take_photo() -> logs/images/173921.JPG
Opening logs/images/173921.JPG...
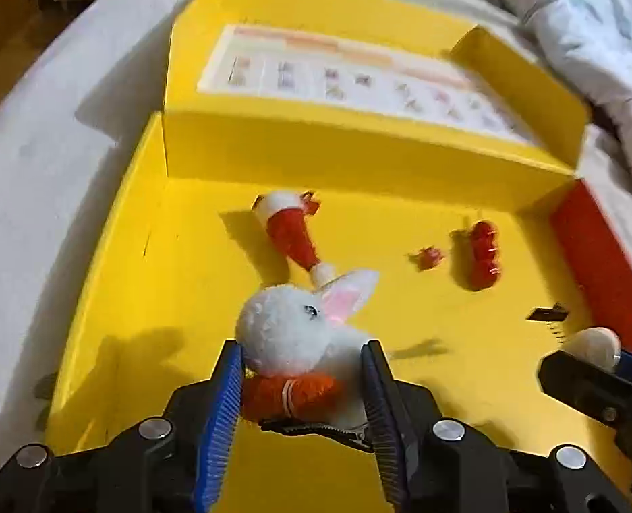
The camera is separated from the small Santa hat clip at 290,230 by 9.2in.
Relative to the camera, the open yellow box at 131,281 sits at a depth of 8.2in.
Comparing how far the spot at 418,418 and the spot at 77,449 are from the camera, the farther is the spot at 77,449.
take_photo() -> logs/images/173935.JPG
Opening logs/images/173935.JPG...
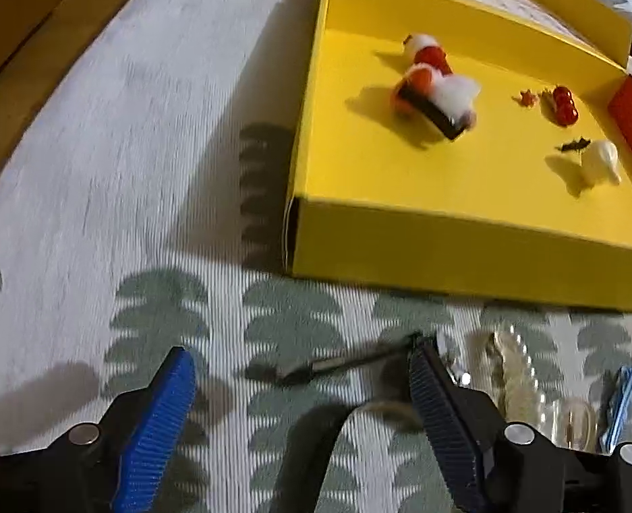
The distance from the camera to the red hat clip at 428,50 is 11.1in.
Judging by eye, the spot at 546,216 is 9.2in from the camera.
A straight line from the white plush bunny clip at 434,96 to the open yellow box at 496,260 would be 4.7in long.
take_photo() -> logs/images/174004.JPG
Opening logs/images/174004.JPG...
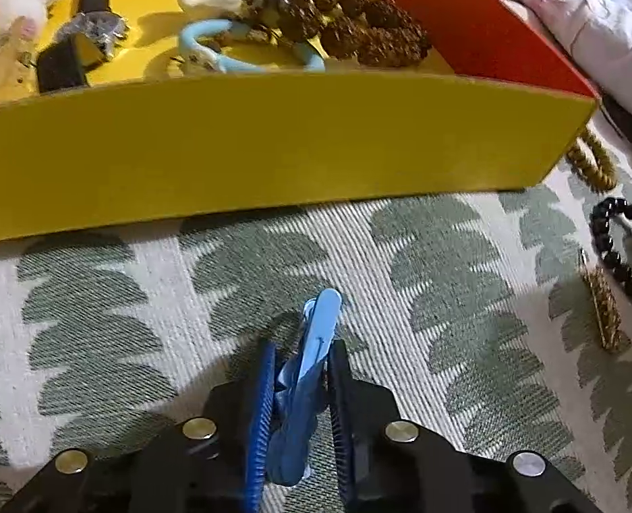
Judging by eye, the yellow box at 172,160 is 4.2in from the camera.
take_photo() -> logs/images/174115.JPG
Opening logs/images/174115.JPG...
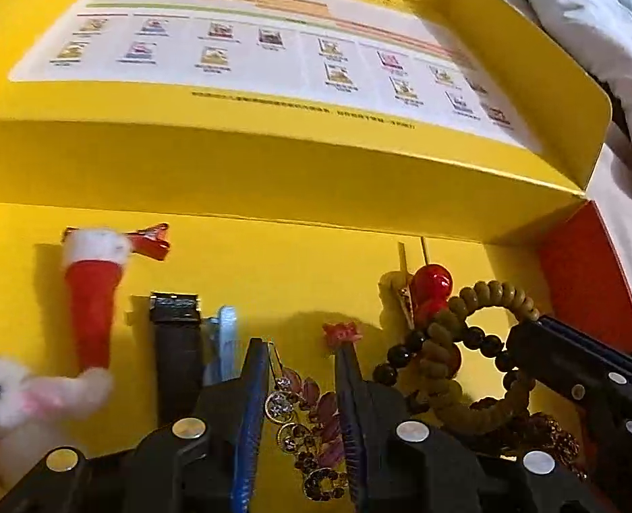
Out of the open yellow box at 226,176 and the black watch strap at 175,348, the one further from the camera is the open yellow box.
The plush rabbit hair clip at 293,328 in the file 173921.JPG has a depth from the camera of 4.5in.
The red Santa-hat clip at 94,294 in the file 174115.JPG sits 5.3in from the camera.
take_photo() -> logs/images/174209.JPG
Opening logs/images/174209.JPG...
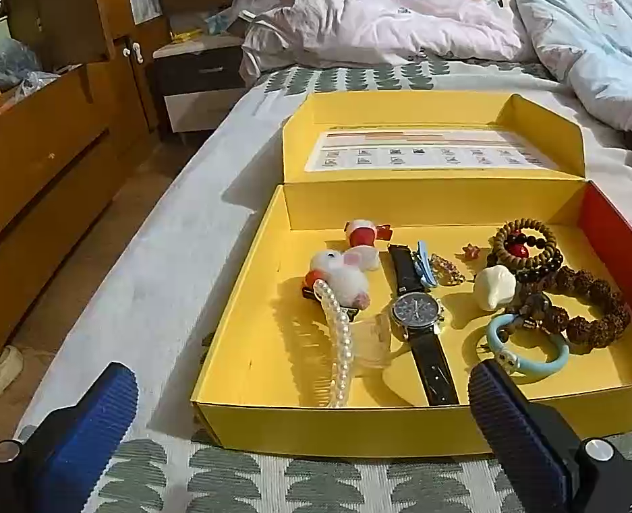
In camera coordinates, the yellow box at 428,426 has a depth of 7.9in.
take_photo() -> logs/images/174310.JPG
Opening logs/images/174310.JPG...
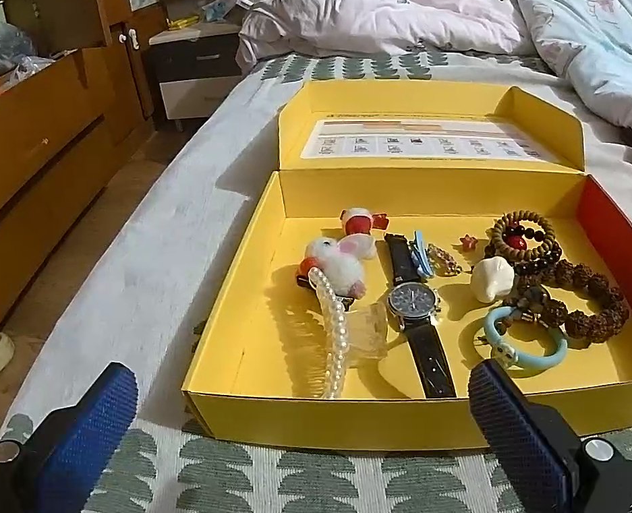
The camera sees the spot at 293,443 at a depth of 9.0in.
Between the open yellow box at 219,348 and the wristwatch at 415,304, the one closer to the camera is the open yellow box.
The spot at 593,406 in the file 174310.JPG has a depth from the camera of 7.2in.
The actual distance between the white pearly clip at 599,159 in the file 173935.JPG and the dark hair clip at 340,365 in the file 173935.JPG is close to 8.9in.
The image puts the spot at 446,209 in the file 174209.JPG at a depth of 15.8in.
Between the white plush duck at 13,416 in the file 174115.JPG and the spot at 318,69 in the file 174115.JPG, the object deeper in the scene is the spot at 318,69 in the file 174115.JPG.
